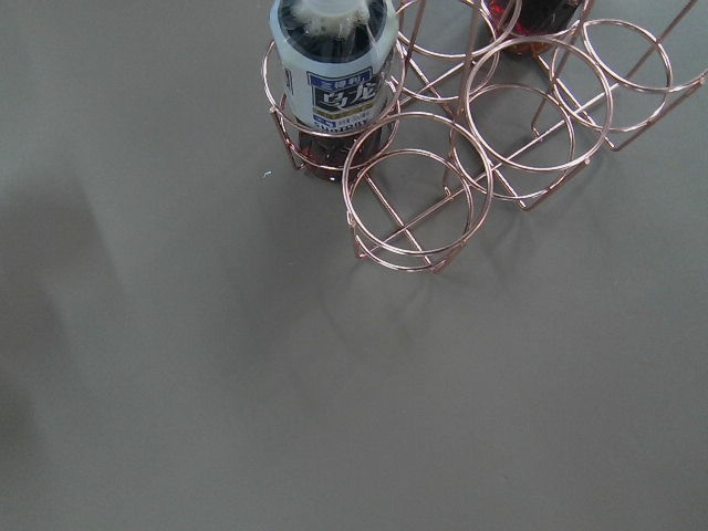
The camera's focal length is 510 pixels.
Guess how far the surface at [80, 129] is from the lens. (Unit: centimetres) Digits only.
43.4
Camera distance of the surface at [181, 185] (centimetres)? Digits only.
42.4
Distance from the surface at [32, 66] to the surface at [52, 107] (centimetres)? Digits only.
4.4
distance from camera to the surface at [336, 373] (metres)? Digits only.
0.397
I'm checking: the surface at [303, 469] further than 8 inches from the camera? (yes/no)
yes
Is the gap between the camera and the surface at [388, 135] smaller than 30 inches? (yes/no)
yes
